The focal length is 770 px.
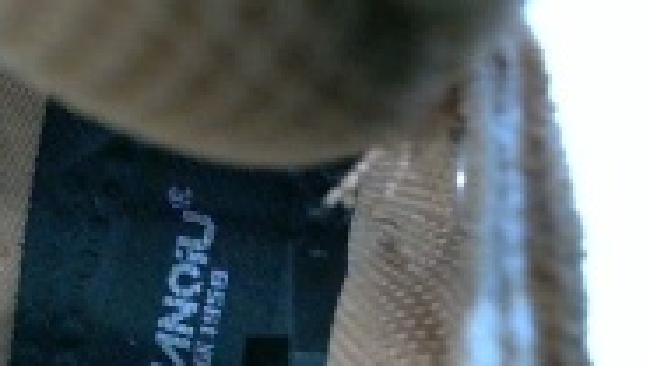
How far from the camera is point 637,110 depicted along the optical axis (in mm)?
183

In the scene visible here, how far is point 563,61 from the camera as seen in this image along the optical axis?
0.603 ft

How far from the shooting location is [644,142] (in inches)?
7.22

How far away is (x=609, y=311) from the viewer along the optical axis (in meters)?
0.186

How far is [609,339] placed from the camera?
18.7 centimetres
